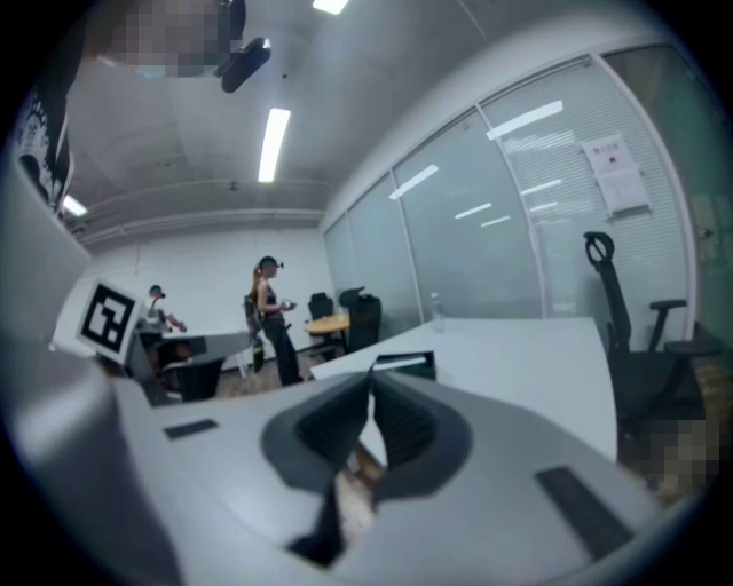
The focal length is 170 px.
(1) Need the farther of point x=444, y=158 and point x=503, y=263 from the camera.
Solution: point x=444, y=158
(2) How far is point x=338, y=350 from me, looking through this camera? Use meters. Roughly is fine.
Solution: around 2.9 m
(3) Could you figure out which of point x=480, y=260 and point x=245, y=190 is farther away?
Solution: point x=245, y=190
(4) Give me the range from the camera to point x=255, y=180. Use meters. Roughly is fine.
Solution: around 2.1 m
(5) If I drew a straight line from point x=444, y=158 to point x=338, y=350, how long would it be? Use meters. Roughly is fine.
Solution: around 3.0 m
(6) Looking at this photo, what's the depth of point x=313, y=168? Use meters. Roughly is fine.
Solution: around 2.6 m
